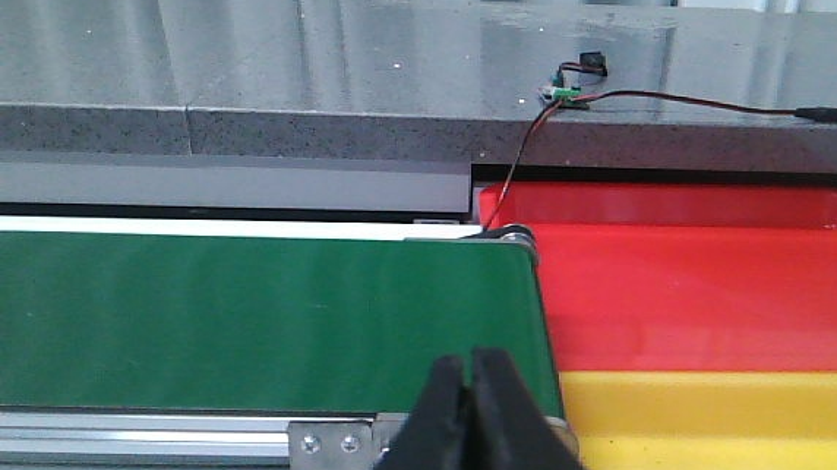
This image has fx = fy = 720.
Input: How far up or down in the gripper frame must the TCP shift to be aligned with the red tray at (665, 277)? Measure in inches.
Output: The gripper should go 6 in down.
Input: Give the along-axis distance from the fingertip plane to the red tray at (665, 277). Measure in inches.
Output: Something like 15 in.
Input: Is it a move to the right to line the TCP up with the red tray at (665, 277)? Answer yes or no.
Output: yes
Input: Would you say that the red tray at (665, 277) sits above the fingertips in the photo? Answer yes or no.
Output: Yes.
